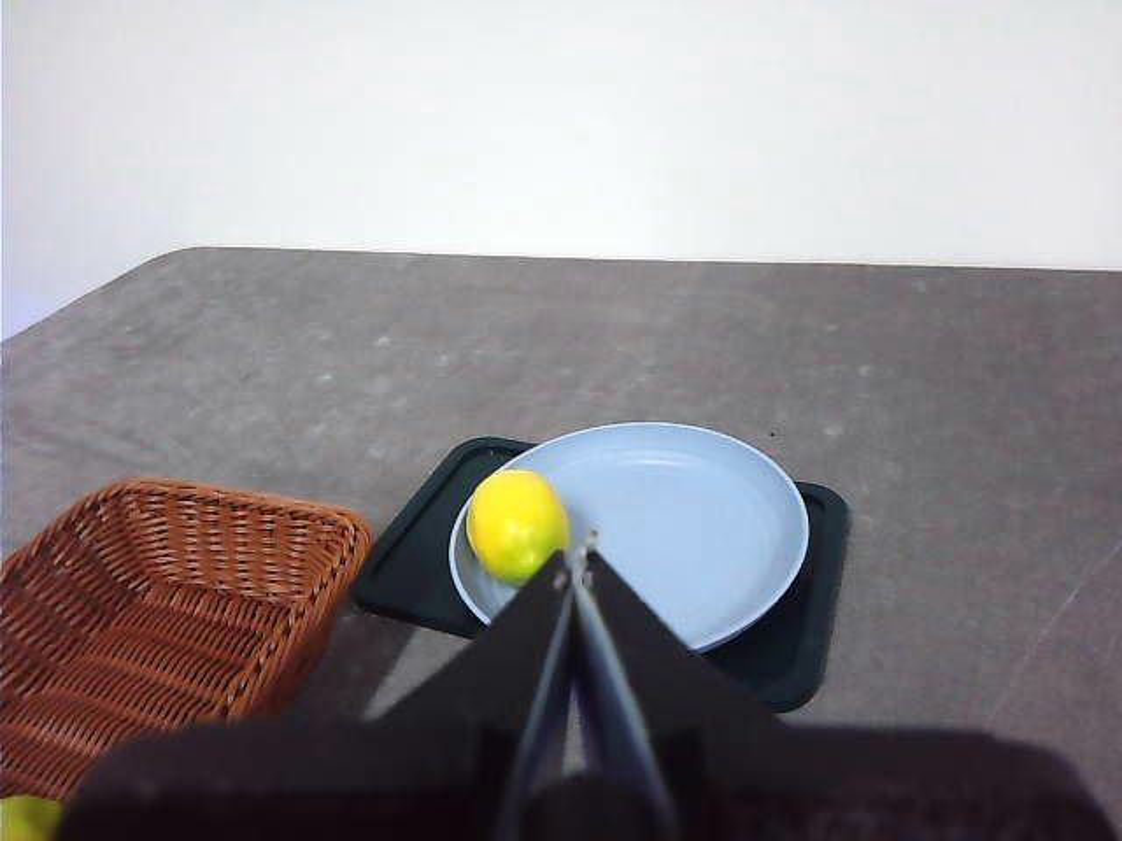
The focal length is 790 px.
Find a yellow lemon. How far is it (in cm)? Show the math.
Location: (516, 522)
Endpoints: (475, 556), (552, 489)
Span in the image = √((552 - 475)² + (556 - 489)²) = 102 px
Real span ≈ 5.5 cm
Distance = focal length × real span / span in the image = 790 × 5.5 / 102 = 42.6 cm
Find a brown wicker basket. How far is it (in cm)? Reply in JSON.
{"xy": [158, 598], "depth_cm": 46.8}
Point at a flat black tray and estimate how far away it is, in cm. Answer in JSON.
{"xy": [412, 544], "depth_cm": 49.2}
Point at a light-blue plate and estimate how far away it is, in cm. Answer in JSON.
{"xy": [702, 526], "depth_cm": 46.2}
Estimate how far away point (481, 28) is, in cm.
75.0
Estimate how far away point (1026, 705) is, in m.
0.358
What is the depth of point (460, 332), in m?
0.733
